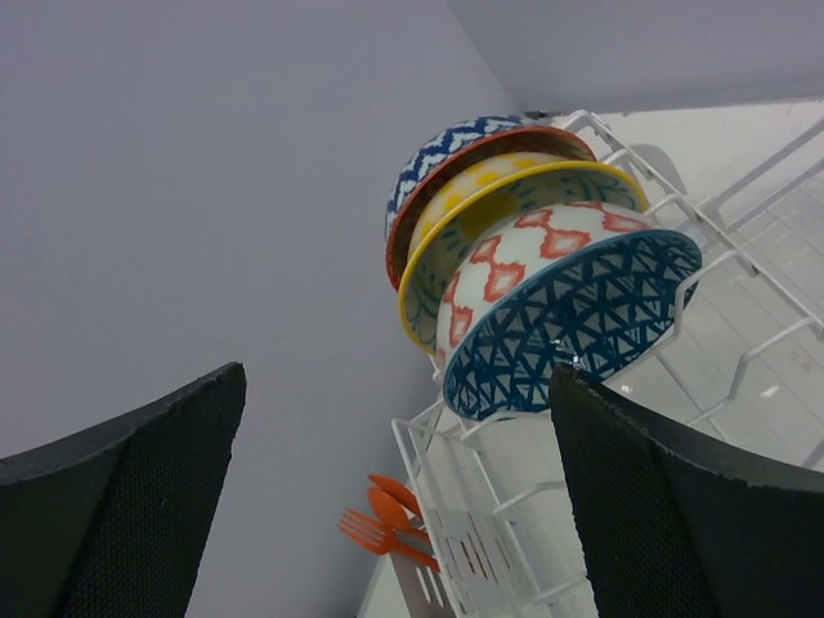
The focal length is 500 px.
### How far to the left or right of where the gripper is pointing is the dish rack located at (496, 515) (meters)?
0.080 metres to the right

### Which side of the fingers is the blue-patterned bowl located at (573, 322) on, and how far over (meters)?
0.089 metres to the right

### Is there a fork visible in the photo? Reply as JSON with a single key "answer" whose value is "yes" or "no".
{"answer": "yes"}

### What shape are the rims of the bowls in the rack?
Round

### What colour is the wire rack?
The wire rack is white.

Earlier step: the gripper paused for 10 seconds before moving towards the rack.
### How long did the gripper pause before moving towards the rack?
10 seconds

